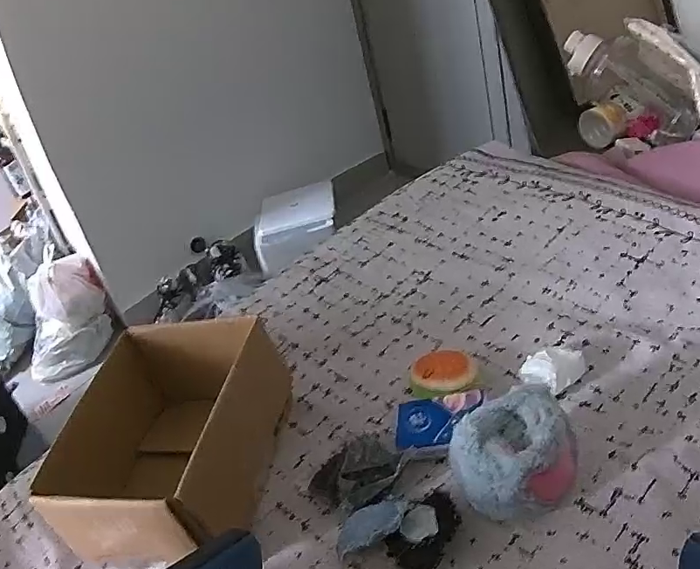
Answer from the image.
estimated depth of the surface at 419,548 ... 39.1 cm
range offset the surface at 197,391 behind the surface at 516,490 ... 24.3 cm
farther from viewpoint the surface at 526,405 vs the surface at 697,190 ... the surface at 697,190
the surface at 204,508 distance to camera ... 42.2 cm
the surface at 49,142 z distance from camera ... 137.2 cm
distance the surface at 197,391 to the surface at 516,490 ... 34.7 cm
